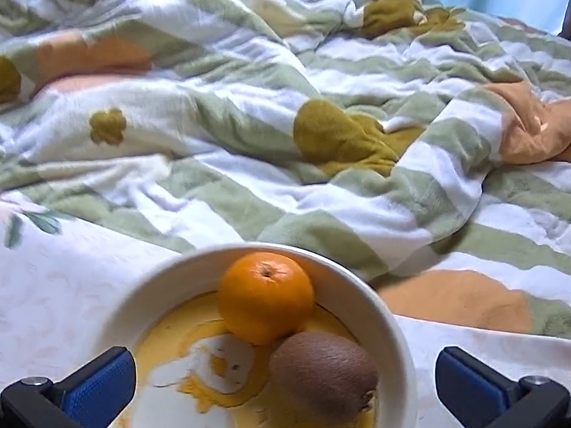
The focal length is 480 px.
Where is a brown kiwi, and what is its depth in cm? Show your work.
Position in the image: (327, 372)
Edge pixels: (283, 342), (370, 405)
Apparent span = √((370 - 283)² + (405 - 342)²) = 107 px
Real span ≈ 5.9 cm
Distance from the camera = focal length · real span / apparent span = 480 · 5.9 / 107 = 26.5 cm
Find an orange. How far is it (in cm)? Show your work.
Position in the image: (266, 294)
Edge pixels: (221, 316), (307, 276)
Apparent span = √((307 - 221)² + (316 - 276)²) = 95 px
Real span ≈ 5.6 cm
Distance from the camera = focal length · real span / apparent span = 480 · 5.6 / 95 = 28.3 cm
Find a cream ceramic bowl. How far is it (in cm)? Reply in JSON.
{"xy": [194, 274], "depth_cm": 31.3}
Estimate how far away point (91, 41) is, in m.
0.779
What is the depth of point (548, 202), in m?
0.626
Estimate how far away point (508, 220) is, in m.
0.609
